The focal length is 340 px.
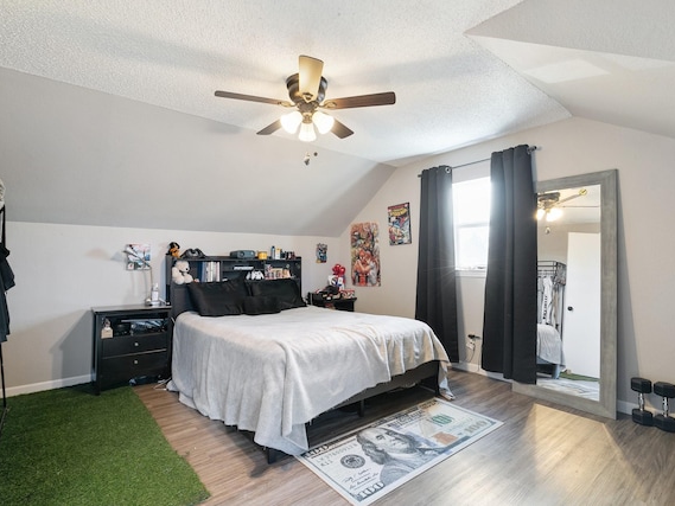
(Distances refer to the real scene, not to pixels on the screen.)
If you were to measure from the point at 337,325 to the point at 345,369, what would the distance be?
53cm

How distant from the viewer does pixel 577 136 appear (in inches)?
125

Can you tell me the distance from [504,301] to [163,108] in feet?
12.1

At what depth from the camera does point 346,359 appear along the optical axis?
2.50 meters

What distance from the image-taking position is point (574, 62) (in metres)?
1.94

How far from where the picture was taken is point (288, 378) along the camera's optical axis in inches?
84.5

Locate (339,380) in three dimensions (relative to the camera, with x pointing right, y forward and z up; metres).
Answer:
(0.02, 2.44, -0.92)

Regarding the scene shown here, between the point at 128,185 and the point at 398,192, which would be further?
the point at 398,192

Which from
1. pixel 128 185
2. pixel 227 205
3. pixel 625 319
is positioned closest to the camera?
pixel 625 319

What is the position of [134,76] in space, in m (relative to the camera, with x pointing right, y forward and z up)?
(-1.42, 2.38, 1.23)

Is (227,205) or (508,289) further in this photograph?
(227,205)

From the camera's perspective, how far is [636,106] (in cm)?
225

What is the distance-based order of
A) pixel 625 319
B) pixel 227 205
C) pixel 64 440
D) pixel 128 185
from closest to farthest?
1. pixel 64 440
2. pixel 625 319
3. pixel 128 185
4. pixel 227 205

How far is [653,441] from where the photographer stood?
2.41m

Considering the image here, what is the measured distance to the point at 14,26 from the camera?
1.86m

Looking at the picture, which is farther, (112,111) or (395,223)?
(395,223)

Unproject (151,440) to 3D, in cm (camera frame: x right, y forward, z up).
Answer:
(-131, 240, -132)

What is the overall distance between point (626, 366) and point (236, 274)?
4.22m

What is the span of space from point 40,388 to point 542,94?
207 inches

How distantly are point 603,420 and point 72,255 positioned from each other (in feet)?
16.9

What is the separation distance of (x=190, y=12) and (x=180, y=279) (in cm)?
282

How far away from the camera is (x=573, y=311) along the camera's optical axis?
3168mm

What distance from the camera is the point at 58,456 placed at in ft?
7.14
